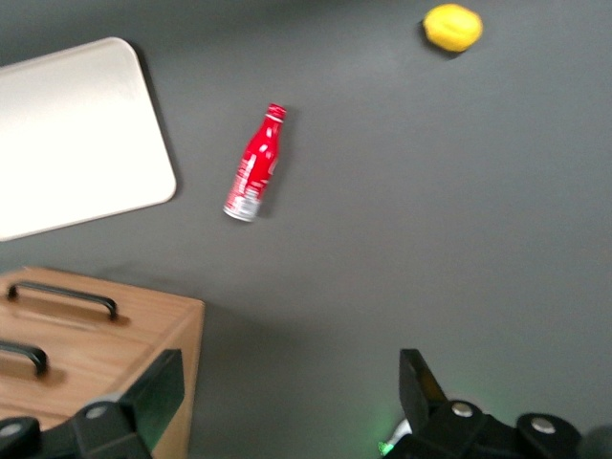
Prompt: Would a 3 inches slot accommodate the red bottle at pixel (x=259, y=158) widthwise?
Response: yes

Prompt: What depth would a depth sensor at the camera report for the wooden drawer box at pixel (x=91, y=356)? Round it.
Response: 18 inches

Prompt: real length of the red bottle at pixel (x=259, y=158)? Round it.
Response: 7 inches

